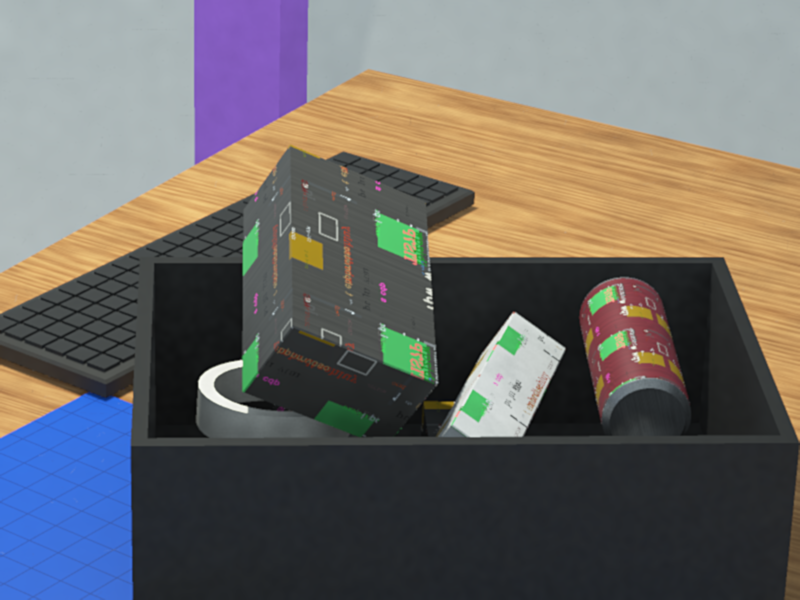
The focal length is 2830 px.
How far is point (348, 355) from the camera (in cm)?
162.9
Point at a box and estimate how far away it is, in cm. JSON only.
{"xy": [505, 384], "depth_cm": 172.0}
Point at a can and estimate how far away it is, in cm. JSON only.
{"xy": [633, 361], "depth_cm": 167.6}
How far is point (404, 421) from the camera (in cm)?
166.7
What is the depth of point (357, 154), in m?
2.32
